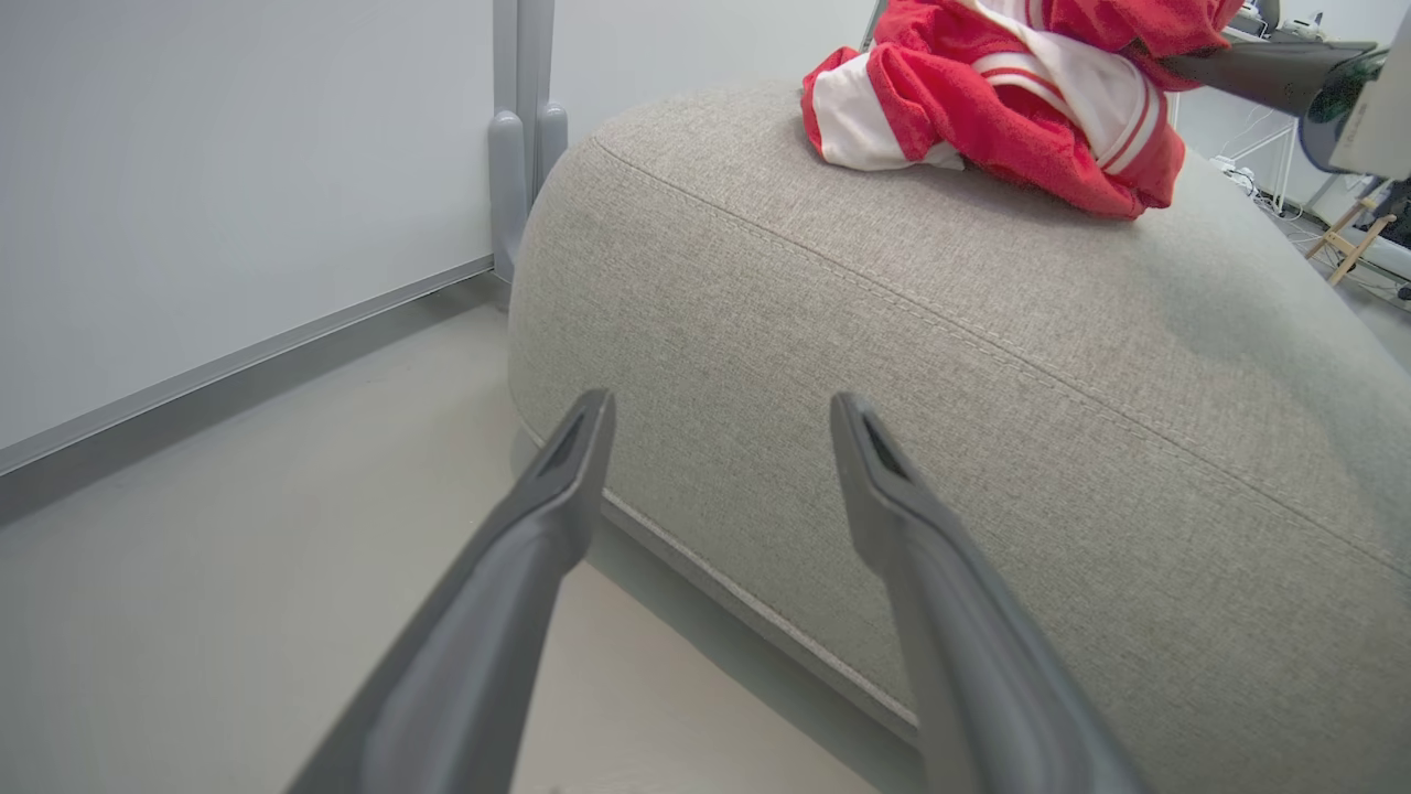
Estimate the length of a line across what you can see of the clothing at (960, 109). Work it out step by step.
True size ≈ 17.5 cm
Opposite edges: (803, 109), (1165, 109)
Size in the image = 1165 - 803 = 362 px
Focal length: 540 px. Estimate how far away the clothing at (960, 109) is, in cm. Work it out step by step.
Depth = focal length * true size / size in the image = 540 * 17.5 / 362 = 26.1 cm
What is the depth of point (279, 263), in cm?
42.7
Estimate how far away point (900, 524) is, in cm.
7.8
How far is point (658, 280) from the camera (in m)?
0.278
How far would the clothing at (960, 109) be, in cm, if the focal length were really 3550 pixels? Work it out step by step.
Depth = focal length * true size / size in the image = 3550 * 17.5 / 362 = 171.6 cm
